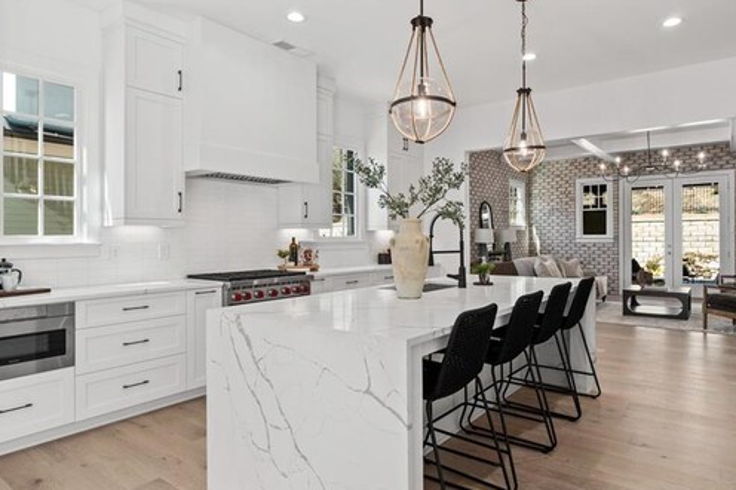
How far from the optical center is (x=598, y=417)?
3265mm

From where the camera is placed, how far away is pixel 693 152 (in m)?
8.62

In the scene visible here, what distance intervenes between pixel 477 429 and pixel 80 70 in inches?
152

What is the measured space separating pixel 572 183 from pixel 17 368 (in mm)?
9557

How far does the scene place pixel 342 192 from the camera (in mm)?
6151

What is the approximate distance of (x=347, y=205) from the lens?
20.5 ft

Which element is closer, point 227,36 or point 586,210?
point 227,36

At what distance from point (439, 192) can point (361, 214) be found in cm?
346

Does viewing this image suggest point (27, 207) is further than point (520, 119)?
No

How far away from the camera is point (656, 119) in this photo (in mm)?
5211

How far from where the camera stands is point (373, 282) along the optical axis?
563 centimetres

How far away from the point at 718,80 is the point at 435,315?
15.2 feet

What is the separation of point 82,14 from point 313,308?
312 centimetres

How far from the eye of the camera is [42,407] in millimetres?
3078

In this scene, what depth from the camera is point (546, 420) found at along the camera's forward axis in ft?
9.52

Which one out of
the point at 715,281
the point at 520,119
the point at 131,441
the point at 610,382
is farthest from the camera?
the point at 715,281

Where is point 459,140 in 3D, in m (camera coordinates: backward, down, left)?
(-6.80, -1.46, -1.28)

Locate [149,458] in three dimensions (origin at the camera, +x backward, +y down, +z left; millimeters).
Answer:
(-2864, 1195, 1223)

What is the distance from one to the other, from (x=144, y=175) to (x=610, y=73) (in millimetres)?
4753

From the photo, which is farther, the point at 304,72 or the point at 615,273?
the point at 615,273

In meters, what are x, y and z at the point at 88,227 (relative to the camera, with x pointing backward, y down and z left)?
(-3.86, -0.13, 2.11)

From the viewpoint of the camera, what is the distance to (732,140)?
729 centimetres

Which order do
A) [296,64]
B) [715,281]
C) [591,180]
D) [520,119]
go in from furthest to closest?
1. [591,180]
2. [715,281]
3. [520,119]
4. [296,64]
